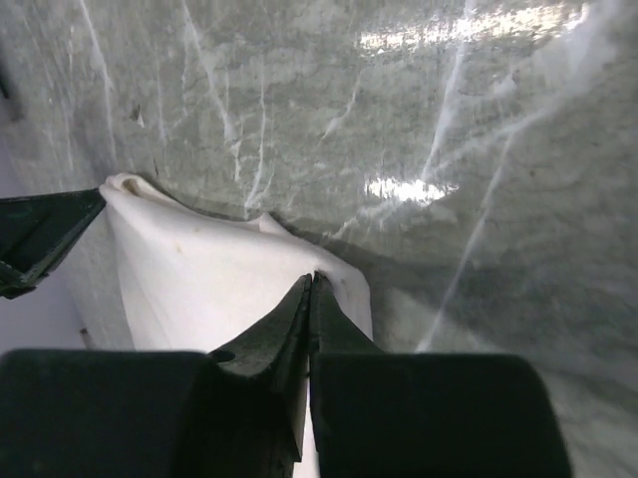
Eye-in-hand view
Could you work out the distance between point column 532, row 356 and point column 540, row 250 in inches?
~1.4 inches
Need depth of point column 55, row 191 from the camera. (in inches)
The depth is 18.4 inches.
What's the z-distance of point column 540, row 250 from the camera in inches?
About 4.2 inches.
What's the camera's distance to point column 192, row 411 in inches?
I'd say 1.2 inches.
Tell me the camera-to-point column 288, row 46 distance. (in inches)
It's 5.5 inches away.
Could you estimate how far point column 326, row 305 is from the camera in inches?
Depth: 4.3 inches.
